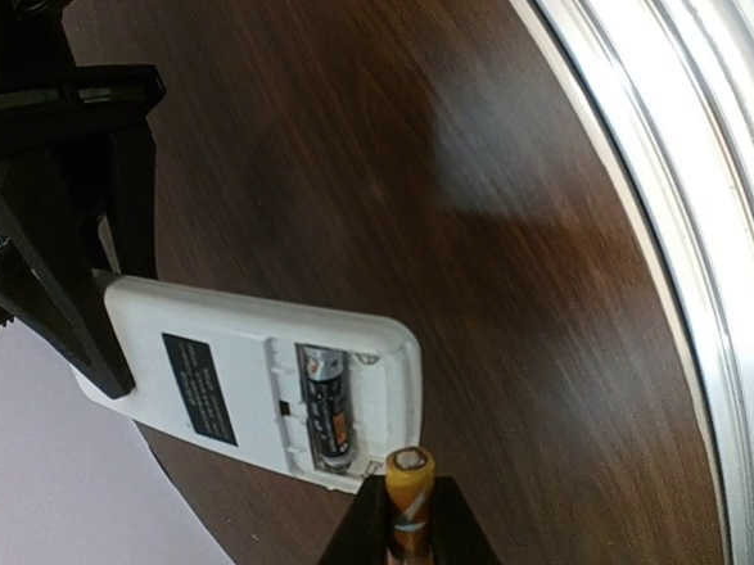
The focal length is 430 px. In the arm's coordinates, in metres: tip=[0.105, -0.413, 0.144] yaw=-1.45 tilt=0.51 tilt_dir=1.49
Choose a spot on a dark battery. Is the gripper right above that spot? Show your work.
Dark battery: pixel (321, 365)
Spot straight below the gripper: (541, 301)
Gap right in the picture ≈ -0.025 m
Gap up in the picture ≈ 0.028 m (as if seen from straight overhead; perspective puts the point's pixel below the landing spot)
Picture right, in the arm's axes = (cos(yaw), sin(yaw)) = (cos(-1.45), sin(-1.45)) = (0.121, -0.993)
Picture up, in the arm's axes = (-sin(yaw), cos(yaw)) = (0.993, 0.121)
Move = gap right × picture right + gap up × picture up = -0.025 × (0.121, -0.993) + 0.028 × (0.993, 0.121) = (0.025, 0.028) m
Target = tip + move = (0.105, -0.413) + (0.025, 0.028) = (0.130, -0.385) m
Distance to move = √(0.025² + 0.028²) = 0.038 m
Lined up (within 0.02 m)? 0.038 ≥ 0.02, so no
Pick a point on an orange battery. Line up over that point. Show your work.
Orange battery: pixel (410, 468)
Spot straight below the gripper: (541, 301)
Gap right in the picture ≈ 0.004 m
Gap up in the picture ≈ 0.017 m (as if seen from straight overhead; perspective puts the point's pixel below the landing spot)
Picture right, in the arm's axes = (cos(yaw), sin(yaw)) = (cos(-1.45), sin(-1.45)) = (0.121, -0.993)
Picture up, in the arm's axes = (-sin(yaw), cos(yaw)) = (0.993, 0.121)
Move = gap right × picture right + gap up × picture up = 0.004 × (0.121, -0.993) + 0.017 × (0.993, 0.121) = (0.017, -0.002) m
Target = tip + move = (0.105, -0.413) + (0.017, -0.002) = (0.122, -0.415) m
Distance to move = √(0.017² + (-0.002)²) = 0.017 m
Lined up before moving (within 0.02 m)? 0.017 < 0.02, so yes
